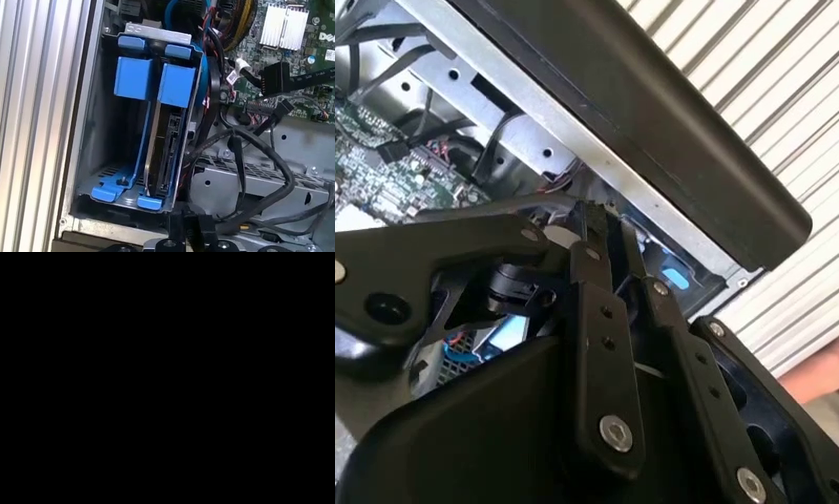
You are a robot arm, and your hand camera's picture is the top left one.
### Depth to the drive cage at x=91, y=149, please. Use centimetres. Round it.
~22cm

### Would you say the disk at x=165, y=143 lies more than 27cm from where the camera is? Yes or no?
no

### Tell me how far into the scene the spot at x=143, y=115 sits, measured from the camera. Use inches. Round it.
~13in

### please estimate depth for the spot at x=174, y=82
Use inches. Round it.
~7in

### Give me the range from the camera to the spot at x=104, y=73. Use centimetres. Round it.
~21cm

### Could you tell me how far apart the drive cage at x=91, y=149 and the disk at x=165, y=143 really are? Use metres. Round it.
~0.06m

